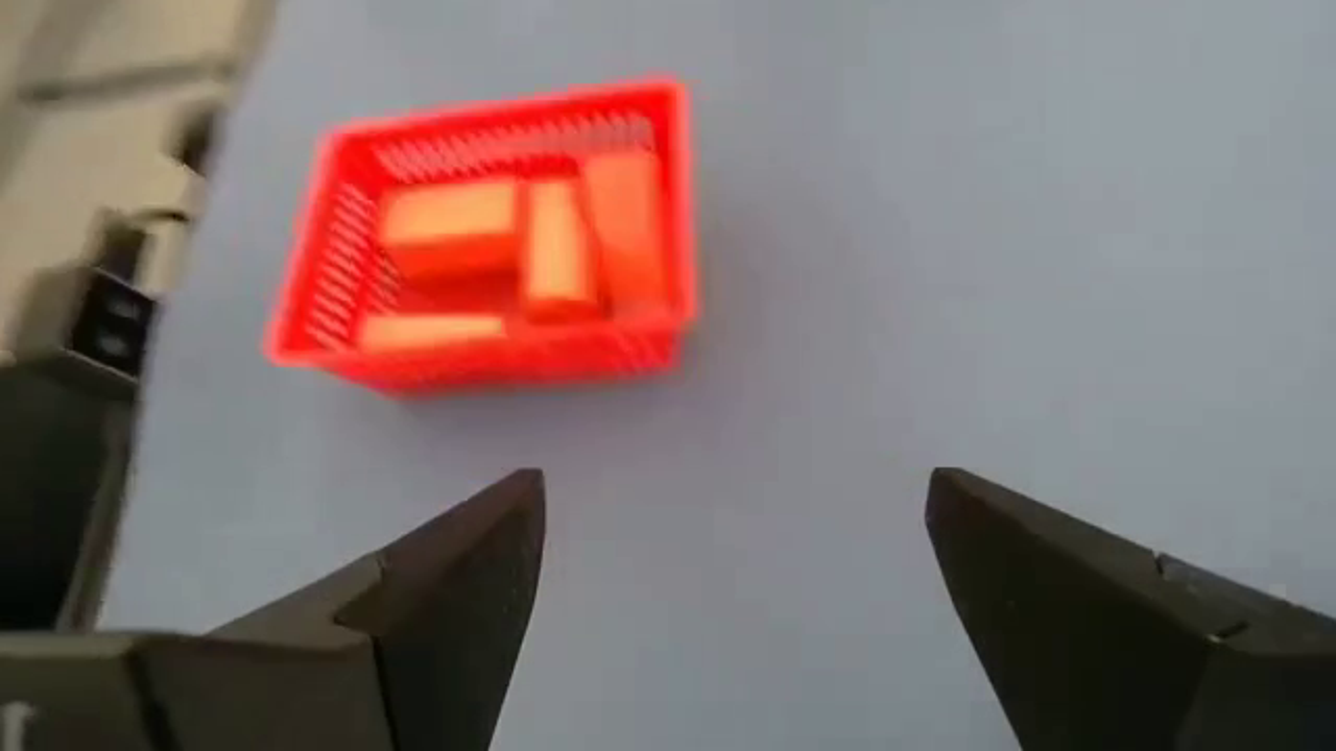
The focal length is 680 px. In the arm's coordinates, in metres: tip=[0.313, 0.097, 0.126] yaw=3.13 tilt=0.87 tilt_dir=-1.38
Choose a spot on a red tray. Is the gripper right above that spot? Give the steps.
Red tray: at (522, 359)
Spot straight below the gripper: (792, 616)
Gap right in the image ≈ -0.086 m
Gap up in the image ≈ 0.085 m
Image right, in the arm's axes = (cos(yaw), sin(yaw)) = (cos(3.13), sin(3.13)) = (-1.000, 0.012)
Image up, in the arm's axes = (-sin(yaw), cos(yaw)) = (-0.012, -1.000)
Move = gap right × image right + gap up × image up = -0.086 × (-1.000, 0.012) + 0.085 × (-0.012, -1.000) = (0.085, -0.086) m
Goal = tip + move = (0.313, 0.097) + (0.085, -0.086) = (0.398, 0.011) m
Distance to move = √(0.085² + (-0.086)²) = 0.121 m
Lined up (within 0.02 m)? 0.121 ≥ 0.02, so no
